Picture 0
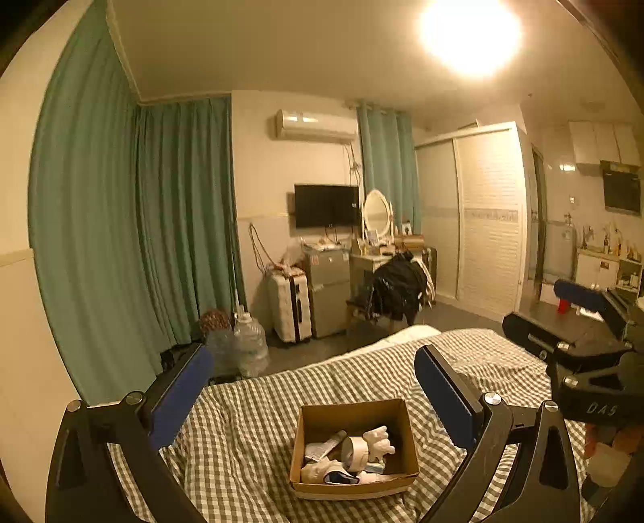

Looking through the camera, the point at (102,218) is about 1008 millimetres away.
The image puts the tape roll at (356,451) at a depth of 365 millimetres.
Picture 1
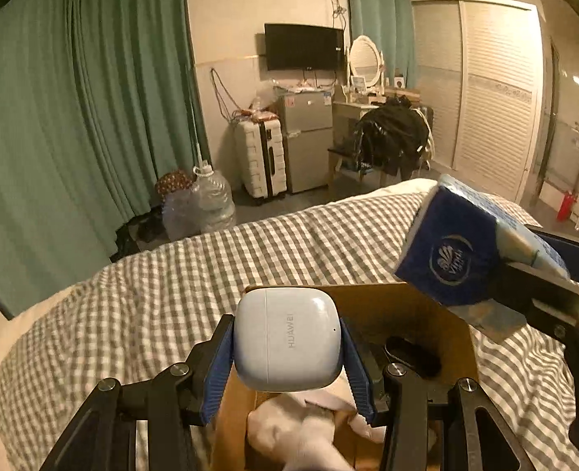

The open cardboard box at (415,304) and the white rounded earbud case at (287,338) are 196 millimetres apart.
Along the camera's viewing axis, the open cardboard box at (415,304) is 234 millimetres out.
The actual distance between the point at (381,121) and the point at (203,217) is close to 1200 millimetres.
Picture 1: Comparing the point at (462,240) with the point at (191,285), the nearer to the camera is the point at (462,240).
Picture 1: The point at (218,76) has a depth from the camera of 1661 millimetres.
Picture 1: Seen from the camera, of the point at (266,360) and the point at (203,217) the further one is the point at (203,217).
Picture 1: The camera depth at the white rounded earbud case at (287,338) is 92 millimetres.
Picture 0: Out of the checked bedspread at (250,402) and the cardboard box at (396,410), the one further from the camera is the checked bedspread.
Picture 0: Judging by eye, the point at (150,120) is 1624 millimetres from the camera.
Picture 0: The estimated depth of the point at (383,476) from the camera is 338 millimetres.
